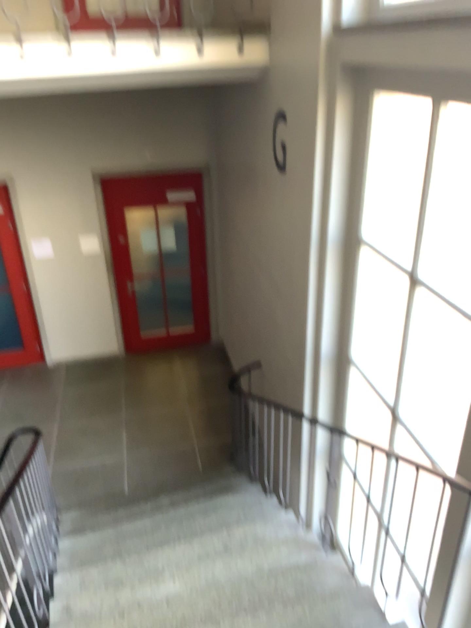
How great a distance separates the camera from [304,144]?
10.8 feet

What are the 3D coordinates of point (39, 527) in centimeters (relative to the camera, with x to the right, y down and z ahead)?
(-118, 129, 317)

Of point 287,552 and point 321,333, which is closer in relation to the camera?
point 287,552

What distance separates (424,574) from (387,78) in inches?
88.4

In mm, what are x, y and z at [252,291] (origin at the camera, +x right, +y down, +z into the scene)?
(151, -189, 4934)

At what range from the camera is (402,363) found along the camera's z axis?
9.30 feet

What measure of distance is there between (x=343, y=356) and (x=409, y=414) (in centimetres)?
89

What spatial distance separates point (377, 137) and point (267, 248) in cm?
165

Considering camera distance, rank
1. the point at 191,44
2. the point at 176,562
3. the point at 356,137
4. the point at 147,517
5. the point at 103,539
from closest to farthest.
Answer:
the point at 356,137, the point at 176,562, the point at 191,44, the point at 103,539, the point at 147,517

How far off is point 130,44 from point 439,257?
2.41 metres

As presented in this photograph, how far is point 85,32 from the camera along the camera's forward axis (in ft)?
10.7

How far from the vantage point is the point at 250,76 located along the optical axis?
12.9 feet

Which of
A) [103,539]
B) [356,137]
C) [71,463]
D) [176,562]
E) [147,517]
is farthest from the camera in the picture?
[71,463]

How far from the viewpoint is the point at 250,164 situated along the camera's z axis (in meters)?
4.58

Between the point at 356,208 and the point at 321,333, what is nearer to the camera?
the point at 356,208

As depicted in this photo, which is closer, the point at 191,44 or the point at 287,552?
the point at 287,552

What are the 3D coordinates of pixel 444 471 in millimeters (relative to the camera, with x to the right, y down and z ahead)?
(862, 660, 2197)

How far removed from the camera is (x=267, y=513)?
3.81 metres

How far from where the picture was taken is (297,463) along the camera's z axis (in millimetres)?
3588

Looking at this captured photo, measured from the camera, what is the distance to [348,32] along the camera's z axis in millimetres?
2607

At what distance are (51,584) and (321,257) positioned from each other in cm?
255

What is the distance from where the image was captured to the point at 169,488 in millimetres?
4629

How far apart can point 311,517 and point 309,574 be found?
0.49 metres
